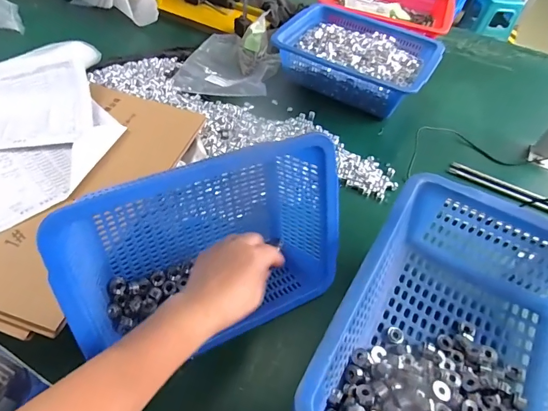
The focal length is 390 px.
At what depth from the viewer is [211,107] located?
748mm

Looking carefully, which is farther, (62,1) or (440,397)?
(62,1)

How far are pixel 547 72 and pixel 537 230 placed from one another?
71.6 centimetres

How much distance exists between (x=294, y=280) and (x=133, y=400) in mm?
258

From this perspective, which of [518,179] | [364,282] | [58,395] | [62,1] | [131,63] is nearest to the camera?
[58,395]

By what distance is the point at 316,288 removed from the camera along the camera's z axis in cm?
50.9

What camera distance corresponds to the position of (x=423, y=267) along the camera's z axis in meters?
0.555

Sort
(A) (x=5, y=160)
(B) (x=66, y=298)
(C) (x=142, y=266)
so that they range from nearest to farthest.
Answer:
(B) (x=66, y=298)
(C) (x=142, y=266)
(A) (x=5, y=160)

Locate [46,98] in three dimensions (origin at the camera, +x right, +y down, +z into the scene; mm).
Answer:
(-379, -179, 620)

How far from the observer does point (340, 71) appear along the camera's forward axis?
76.7 centimetres

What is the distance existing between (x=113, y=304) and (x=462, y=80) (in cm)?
91.2

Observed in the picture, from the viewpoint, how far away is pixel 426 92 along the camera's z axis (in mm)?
895

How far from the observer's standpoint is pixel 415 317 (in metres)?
0.521

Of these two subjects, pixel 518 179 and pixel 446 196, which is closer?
pixel 446 196

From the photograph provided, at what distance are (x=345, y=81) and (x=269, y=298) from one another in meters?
0.472

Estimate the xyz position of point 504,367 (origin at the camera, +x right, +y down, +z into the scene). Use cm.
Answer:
(27.2, 19.2, 47.8)

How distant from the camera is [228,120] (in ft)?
2.365

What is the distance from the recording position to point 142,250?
47.2 centimetres

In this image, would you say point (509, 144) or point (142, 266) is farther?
point (509, 144)

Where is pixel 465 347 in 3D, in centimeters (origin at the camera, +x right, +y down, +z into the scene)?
(23.1, 17.2, 48.7)

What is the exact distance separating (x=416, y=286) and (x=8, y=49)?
0.931 metres

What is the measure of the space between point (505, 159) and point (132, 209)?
0.694 metres

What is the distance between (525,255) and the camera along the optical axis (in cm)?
50.9
